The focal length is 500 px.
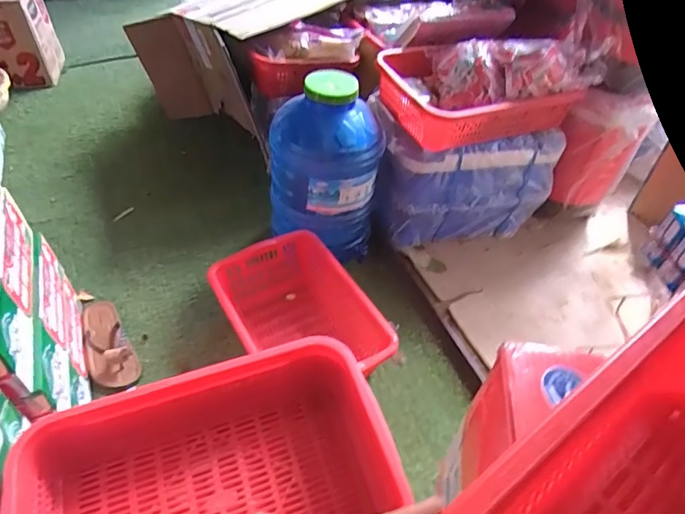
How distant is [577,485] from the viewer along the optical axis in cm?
32.2

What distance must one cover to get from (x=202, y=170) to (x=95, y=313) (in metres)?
0.542

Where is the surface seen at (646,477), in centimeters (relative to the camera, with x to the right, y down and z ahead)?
(20.3, 14.7, 33.0)

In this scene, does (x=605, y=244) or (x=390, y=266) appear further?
(x=605, y=244)

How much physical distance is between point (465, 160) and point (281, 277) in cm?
52.5

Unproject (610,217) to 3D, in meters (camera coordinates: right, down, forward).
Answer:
(0.814, -0.121, 1.502)

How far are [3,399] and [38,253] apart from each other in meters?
0.382

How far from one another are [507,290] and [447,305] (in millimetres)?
175

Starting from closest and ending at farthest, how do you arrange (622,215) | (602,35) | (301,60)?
(602,35), (301,60), (622,215)

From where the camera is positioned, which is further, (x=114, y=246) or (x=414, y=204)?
(x=114, y=246)

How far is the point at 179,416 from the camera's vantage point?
74.0 cm

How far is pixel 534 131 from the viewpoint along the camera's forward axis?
1210 mm

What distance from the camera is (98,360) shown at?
1.046 meters

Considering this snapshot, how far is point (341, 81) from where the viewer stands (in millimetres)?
1116

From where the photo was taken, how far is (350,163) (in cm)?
108.5

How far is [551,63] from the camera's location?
1.095 m

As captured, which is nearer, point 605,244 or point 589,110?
point 589,110

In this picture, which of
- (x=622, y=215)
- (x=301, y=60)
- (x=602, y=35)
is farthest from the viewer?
(x=622, y=215)

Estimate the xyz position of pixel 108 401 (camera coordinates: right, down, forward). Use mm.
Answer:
(-320, 197, 677)

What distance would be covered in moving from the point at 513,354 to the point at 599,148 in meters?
1.054

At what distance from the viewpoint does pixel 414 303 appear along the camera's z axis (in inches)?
48.13

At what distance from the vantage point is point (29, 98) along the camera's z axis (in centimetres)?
189.8

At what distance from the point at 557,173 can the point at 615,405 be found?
1.119 meters
